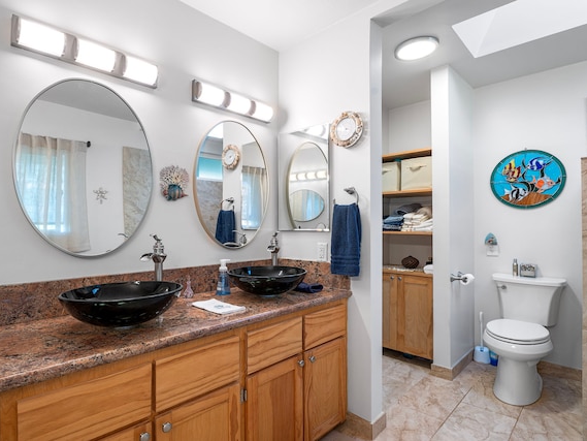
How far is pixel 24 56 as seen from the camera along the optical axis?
4.68 ft

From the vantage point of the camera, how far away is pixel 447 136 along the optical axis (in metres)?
2.84

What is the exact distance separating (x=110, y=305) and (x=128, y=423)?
412 mm

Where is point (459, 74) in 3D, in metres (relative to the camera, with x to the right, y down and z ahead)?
(1.49, -1.30, 3.01)

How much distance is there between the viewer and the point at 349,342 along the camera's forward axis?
213 centimetres

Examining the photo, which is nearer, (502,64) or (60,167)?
(60,167)

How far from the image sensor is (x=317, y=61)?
2.33 m

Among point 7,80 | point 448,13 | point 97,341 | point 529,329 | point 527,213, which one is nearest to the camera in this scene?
point 97,341

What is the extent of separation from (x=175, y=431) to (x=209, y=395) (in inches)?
6.8

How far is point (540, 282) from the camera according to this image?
2.75 meters

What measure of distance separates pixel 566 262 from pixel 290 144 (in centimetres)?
251

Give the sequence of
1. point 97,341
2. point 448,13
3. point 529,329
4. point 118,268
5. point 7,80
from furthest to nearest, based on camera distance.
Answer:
point 529,329 > point 448,13 > point 118,268 > point 7,80 > point 97,341

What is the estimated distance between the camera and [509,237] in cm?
311

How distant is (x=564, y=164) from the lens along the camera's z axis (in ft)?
9.35

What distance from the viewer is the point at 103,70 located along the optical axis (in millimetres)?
1645

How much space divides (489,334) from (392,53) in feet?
7.48

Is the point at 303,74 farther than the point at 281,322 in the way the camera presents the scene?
Yes

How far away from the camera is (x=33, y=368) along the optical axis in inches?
37.0

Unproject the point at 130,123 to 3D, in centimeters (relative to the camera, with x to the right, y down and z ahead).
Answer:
(-87, -51, 175)

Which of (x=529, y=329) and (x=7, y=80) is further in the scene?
(x=529, y=329)

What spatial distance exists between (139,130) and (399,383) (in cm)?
269

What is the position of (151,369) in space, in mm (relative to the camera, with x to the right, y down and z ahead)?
(-513, 535, 1188)

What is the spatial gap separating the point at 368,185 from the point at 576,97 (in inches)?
86.5
